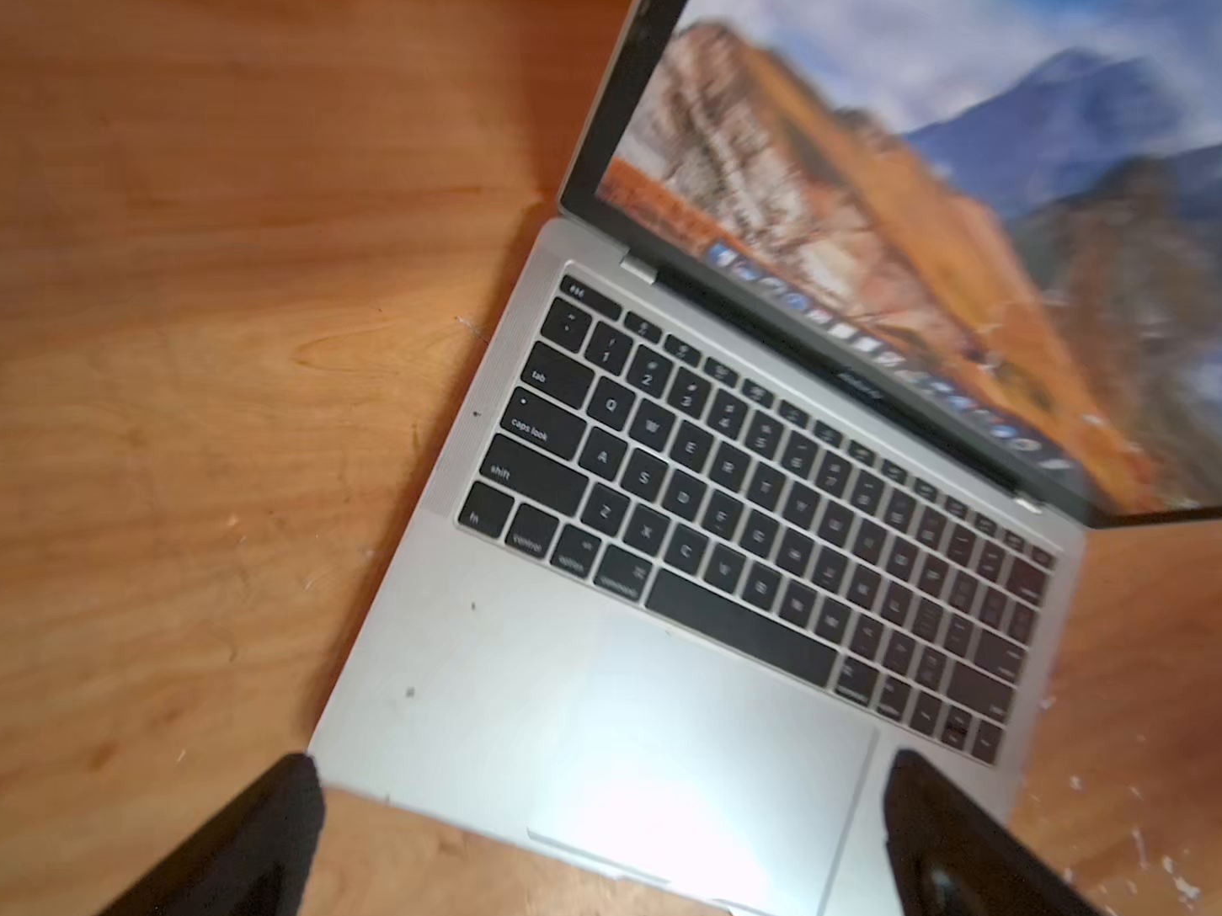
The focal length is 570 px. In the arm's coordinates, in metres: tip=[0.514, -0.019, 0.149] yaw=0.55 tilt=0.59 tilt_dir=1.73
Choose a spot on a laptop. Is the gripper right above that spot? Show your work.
Laptop: pixel (952, 290)
Where the gripper would land: (511, 625)
Offset right in the image ≈ 0.131 m
Offset up in the image ≈ 0.109 m
Image right, in the arm's axes = (cos(yaw), sin(yaw)) = (cos(0.55), sin(0.55)) = (0.853, 0.523)
Image up, in the arm's axes = (-sin(yaw), cos(yaw)) = (-0.523, 0.853)
Move = offset right · image right + offset up · image up = 0.131 · (0.853, 0.523) + 0.109 · (-0.523, 0.853) = (0.055, 0.161) m
Goal = tip + move = (0.514, -0.019) + (0.055, 0.161) = (0.569, 0.142) m
Length of the move = √(0.055² + 0.161²) = 0.170 m
Lined up (within 0.02 m)? 0.170 ≥ 0.02, so no
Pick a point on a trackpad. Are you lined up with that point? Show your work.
Trackpad: pixel (711, 759)
Where the gripper would land: (511, 625)
Offset right in the image ≈ 0.083 m
Offset up in the image ≈ -0.056 m
Image right, in the arm's axes = (cos(yaw), sin(yaw)) = (cos(0.55), sin(0.55)) = (0.853, 0.523)
Image up, in the arm's axes = (-sin(yaw), cos(yaw)) = (-0.523, 0.853)
Move = offset right · image right + offset up · image up = 0.083 · (0.853, 0.523) + (-0.056) · (-0.523, 0.853) = (0.100, -0.004) m
Goal = tip + move = (0.514, -0.019) + (0.100, -0.004) = (0.614, -0.023) m
Length of the move = √(0.100² + (-0.004)²) = 0.100 m
Lined up (within 0.02 m)? 0.100 ≥ 0.02, so no
